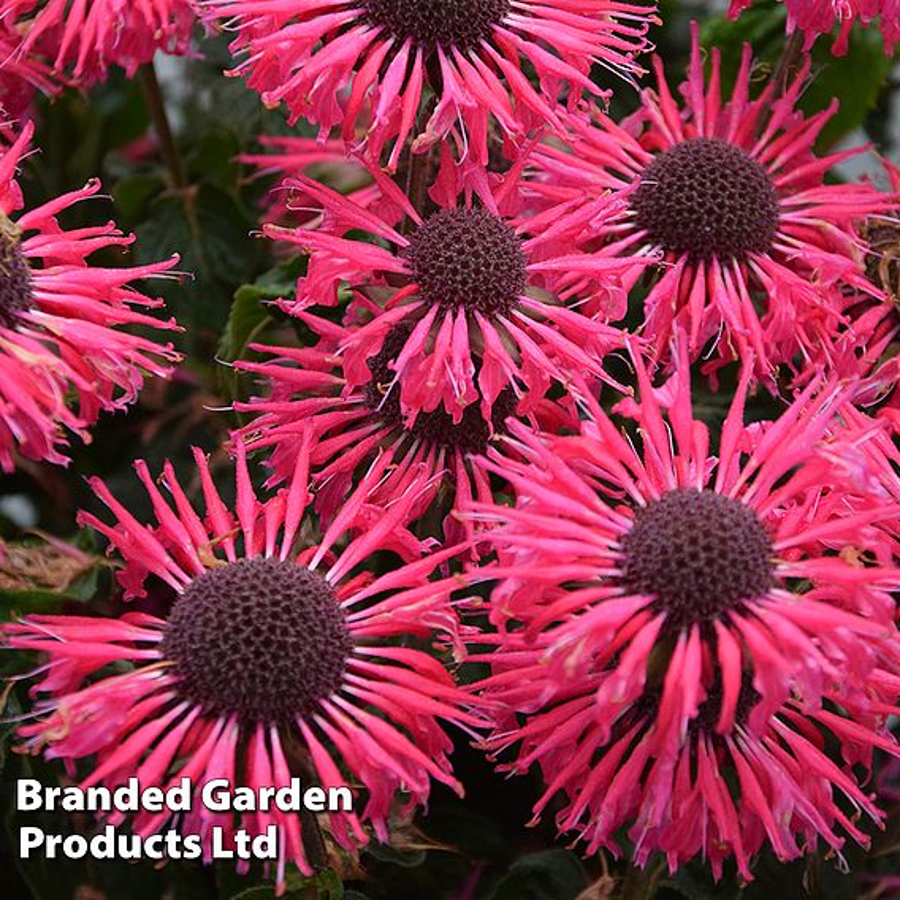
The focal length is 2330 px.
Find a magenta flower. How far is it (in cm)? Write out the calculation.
Location: (255, 661)
Endpoints: (5, 629), (468, 699)
Span in the image = sqrt((468 - 5)^2 + (699 - 629)^2) = 468 px
Real span: about 5.6 cm
Distance from the camera = focal length * real span / span in the image = 2330 * 5.6 / 468 = 27.9 cm
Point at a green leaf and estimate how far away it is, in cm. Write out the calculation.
Location: (826, 67)
Endpoints: (704, 22), (878, 95)
Span in the image = sqrt((878 - 704)^2 + (95 - 22)^2) = 189 px
Real span: about 3.2 cm
Distance from the camera = focal length * real span / span in the image = 2330 * 3.2 / 189 = 39.4 cm
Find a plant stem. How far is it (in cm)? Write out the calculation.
Location: (162, 122)
Endpoints: (144, 65), (181, 186)
Span in the image = sqrt((181 - 144)^2 + (186 - 65)^2) = 127 px
Real span: about 2.0 cm
Distance from the camera = focal length * real span / span in the image = 2330 * 2.0 / 127 = 36.7 cm
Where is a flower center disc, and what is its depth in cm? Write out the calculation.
Location: (259, 640)
Endpoints: (165, 636), (352, 645)
Span in the image = sqrt((352 - 165)^2 + (645 - 636)^2) = 187 px
Real span: about 2.2 cm
Distance from the camera = focal length * real span / span in the image = 2330 * 2.2 / 187 = 27.4 cm
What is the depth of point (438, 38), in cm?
30.2
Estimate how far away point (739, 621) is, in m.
0.27
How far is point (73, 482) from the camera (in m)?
0.41
